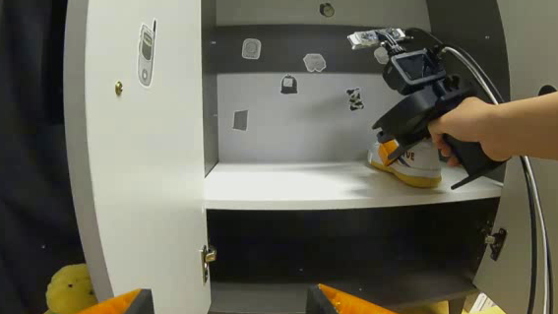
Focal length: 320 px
Query: Which of the two, the surface at 363,61 or the surface at 374,289, is further from the camera?
Result: surface at 363,61
Query: Of the surface at 312,299 and the surface at 351,218, is the latter farther from the camera? Return a boolean.
Result: True
Query: How far back from the lens is the surface at 358,134 in cm? Round it.
Result: 68
Query: Could you estimate how far the surface at 48,190 is from the camera in cm? Round it.
Result: 74
Query: What's the distance to the surface at 63,157 from the camera position in cm? Round it.
Result: 75
Query: Length of the straight line joining the surface at 351,218 and the surface at 63,157 in cm? Round it.
Result: 80
